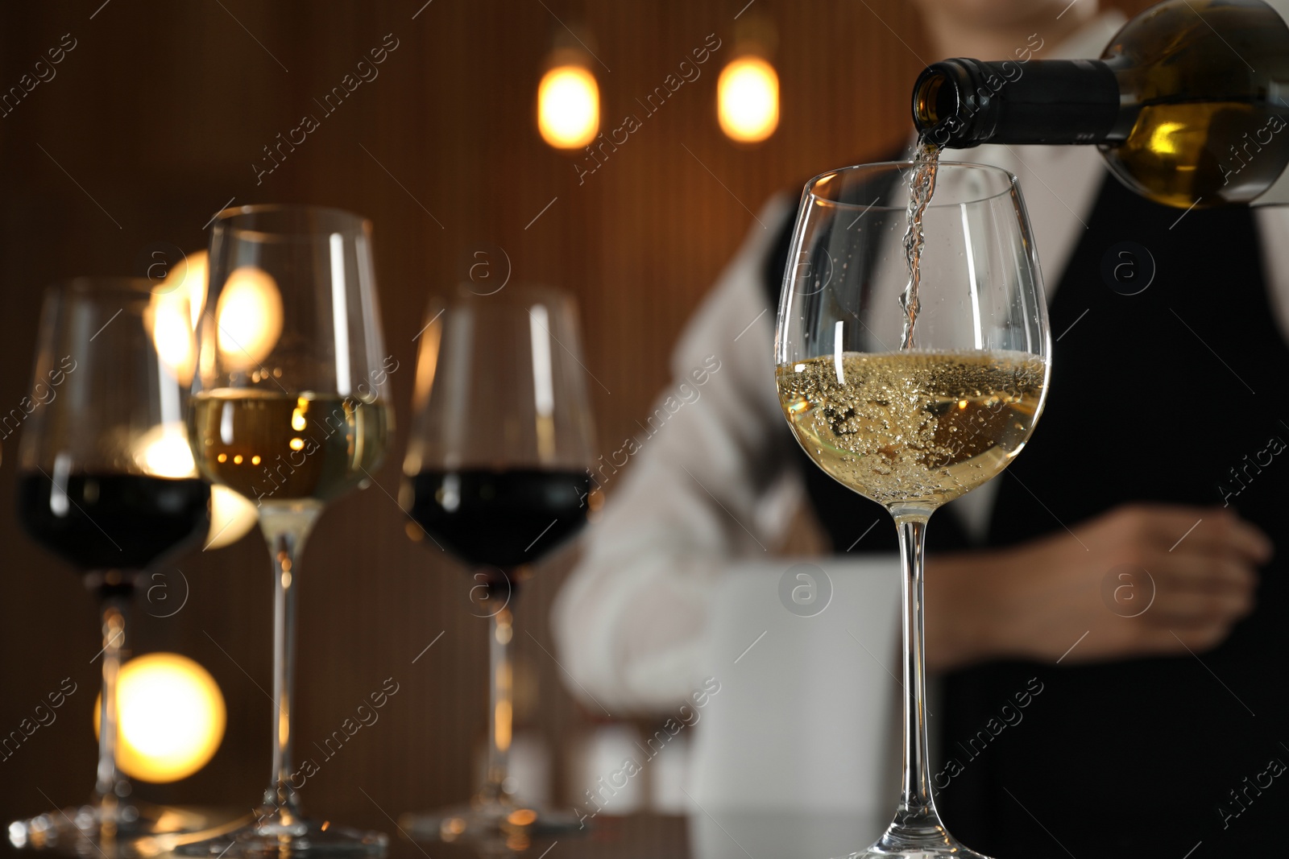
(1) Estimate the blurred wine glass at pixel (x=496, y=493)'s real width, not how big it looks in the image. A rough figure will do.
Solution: I'd put it at 8 cm.
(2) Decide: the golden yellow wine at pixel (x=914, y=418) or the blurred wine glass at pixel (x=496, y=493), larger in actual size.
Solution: The blurred wine glass is larger.
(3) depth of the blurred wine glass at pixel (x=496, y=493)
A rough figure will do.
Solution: 82 cm.
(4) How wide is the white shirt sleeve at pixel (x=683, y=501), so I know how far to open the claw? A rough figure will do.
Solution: I'd estimate 20 cm.
